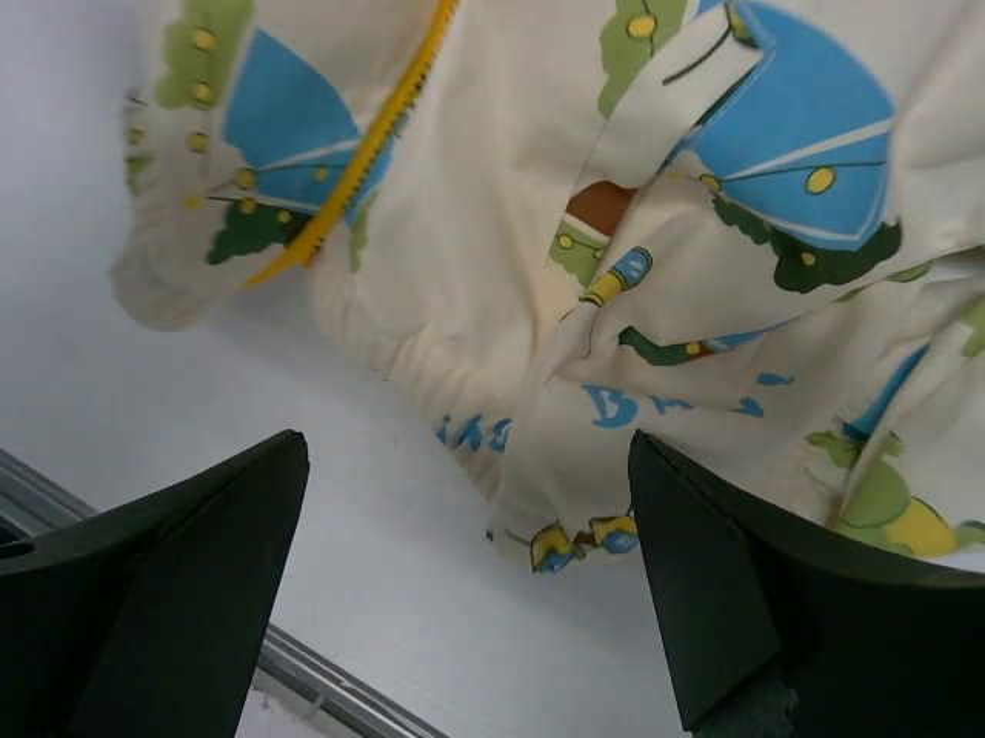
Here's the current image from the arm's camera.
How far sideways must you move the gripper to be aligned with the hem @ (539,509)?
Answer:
Right 2.2 cm.
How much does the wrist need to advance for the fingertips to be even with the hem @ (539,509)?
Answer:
Roughly 1.1 cm.
